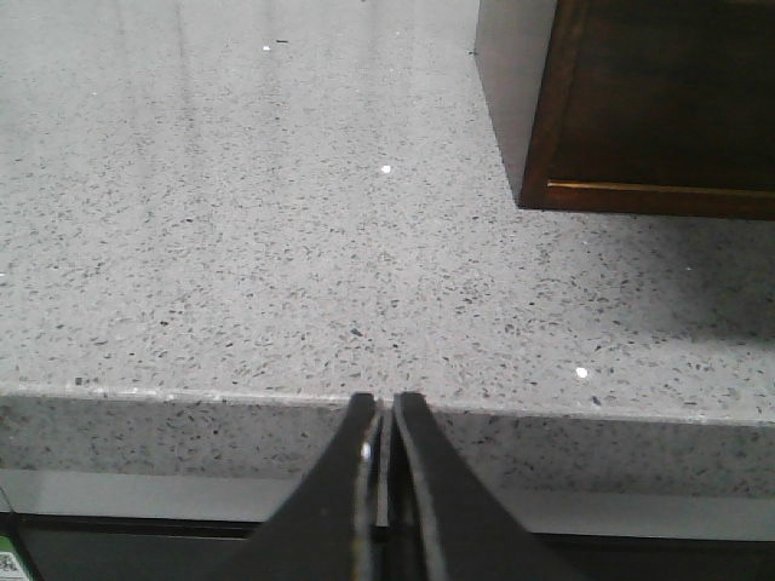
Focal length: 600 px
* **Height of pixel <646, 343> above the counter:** 0.0 centimeters
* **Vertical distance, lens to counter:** 14.1 centimeters
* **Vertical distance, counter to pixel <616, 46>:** 7.6 centimeters
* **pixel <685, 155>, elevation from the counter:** 3.1 centimeters
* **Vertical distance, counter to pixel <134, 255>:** 0.0 centimeters
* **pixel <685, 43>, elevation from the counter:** 7.8 centimeters
